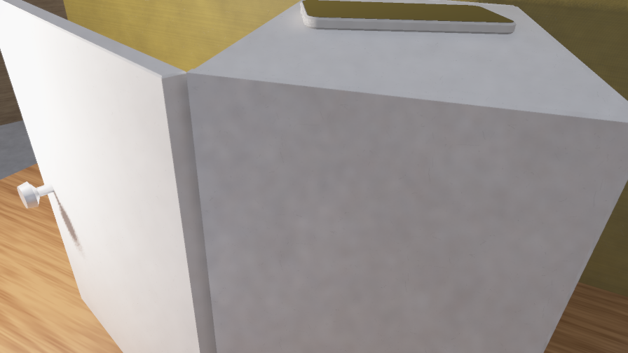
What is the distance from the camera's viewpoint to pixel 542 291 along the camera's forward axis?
229 millimetres

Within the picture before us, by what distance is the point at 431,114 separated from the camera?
0.19m

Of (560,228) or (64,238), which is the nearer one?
(560,228)

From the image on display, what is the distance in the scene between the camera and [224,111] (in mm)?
215

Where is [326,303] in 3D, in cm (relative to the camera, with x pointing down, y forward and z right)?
(7.8, 26.7, 0.8)

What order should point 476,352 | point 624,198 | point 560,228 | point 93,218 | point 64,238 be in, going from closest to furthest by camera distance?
point 560,228, point 476,352, point 93,218, point 64,238, point 624,198

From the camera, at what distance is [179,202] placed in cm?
24.0

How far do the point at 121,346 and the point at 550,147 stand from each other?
1.603 ft

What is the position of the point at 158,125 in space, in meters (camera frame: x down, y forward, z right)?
(-0.026, 0.224, -0.080)

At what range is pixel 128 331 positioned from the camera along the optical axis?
0.44m

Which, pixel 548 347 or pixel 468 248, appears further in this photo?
pixel 548 347

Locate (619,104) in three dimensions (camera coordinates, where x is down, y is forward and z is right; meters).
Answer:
(-0.033, 0.199, 0.140)

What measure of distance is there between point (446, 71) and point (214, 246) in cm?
16.7

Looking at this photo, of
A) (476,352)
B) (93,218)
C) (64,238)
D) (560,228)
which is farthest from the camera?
(64,238)

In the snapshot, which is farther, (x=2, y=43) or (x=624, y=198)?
(x=624, y=198)

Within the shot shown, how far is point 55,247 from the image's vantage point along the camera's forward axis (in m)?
0.65

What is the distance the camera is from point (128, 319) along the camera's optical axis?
0.42m

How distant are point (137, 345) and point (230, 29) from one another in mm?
491

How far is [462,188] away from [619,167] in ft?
0.21

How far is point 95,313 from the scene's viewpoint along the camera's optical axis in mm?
534

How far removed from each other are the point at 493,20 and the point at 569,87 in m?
0.12

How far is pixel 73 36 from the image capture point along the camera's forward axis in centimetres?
26.3

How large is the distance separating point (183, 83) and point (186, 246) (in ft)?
0.32
